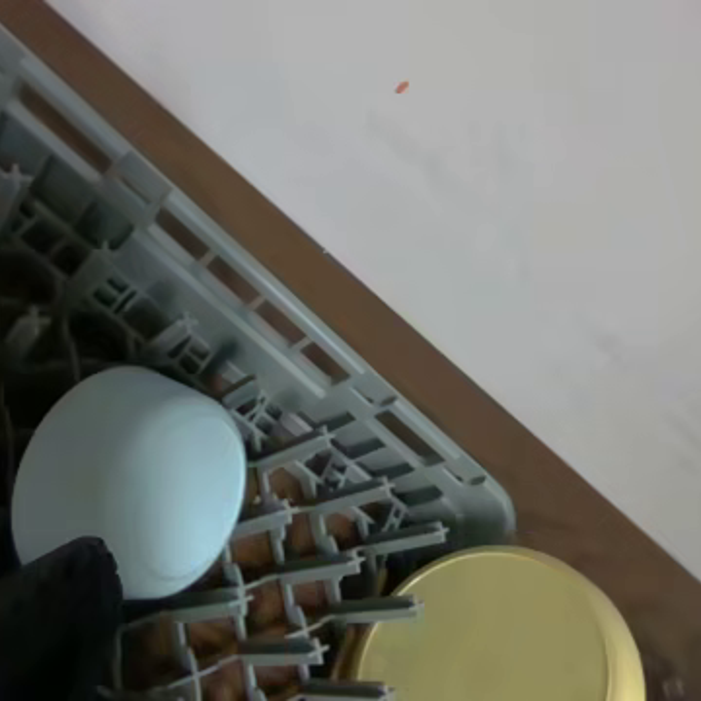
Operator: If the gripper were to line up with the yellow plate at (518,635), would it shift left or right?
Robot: right
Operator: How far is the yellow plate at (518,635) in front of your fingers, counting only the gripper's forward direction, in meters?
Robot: 0.20
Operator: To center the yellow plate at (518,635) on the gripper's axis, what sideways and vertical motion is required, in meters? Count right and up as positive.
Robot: (0.06, -0.25)
